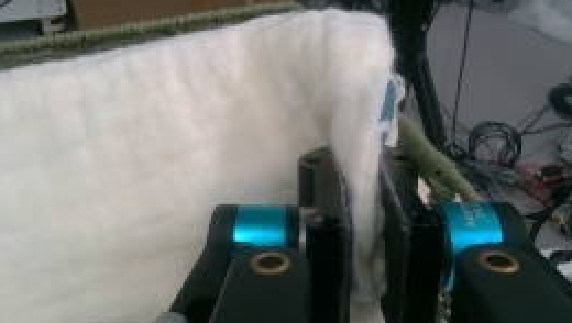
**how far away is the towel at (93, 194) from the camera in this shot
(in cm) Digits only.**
15.6

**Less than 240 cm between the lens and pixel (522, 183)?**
Yes.

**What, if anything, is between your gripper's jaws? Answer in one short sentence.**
A fold of soft white cloth is between my jaws.

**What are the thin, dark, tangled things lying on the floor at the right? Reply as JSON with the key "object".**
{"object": "cables"}

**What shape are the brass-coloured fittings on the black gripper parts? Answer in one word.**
Round

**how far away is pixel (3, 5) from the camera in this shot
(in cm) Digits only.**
161.7

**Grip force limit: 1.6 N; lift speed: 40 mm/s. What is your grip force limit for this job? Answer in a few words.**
1.6 N

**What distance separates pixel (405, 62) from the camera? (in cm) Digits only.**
124.8

